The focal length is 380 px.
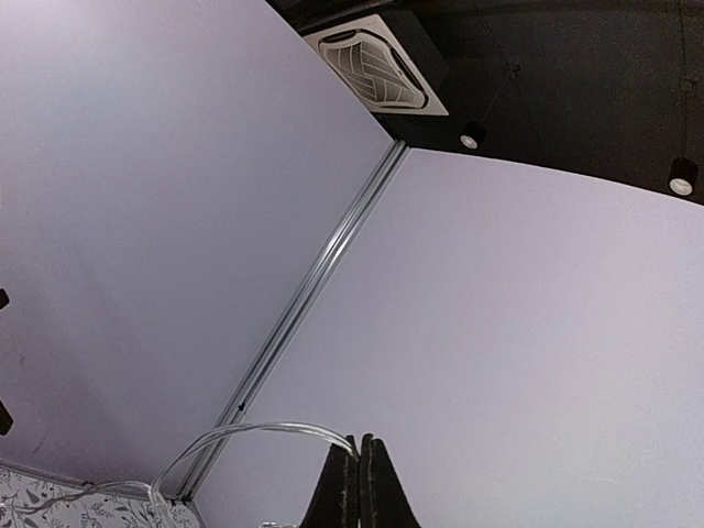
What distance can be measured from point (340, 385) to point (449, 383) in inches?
7.79

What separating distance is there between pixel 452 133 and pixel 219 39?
9.867 feet

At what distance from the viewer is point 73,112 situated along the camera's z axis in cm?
41.3

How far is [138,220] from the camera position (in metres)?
0.53

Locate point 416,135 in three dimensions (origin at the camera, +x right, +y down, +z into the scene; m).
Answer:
(0.617, -1.236, 3.512)

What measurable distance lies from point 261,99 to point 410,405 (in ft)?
1.81

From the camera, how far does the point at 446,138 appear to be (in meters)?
3.30

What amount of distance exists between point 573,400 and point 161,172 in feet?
2.20

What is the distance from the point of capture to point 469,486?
1.356 feet

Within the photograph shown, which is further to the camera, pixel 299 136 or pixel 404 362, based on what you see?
pixel 299 136

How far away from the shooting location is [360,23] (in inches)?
81.42

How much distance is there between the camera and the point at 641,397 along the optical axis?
0.33m

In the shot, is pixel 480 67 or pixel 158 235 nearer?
pixel 158 235

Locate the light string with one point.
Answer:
(265, 424)

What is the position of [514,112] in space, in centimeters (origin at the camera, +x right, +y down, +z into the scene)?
(146.0, -135.2, 301.2)

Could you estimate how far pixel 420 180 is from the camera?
0.72 metres

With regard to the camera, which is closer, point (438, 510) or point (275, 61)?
point (438, 510)

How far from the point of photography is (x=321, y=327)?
70.5 cm
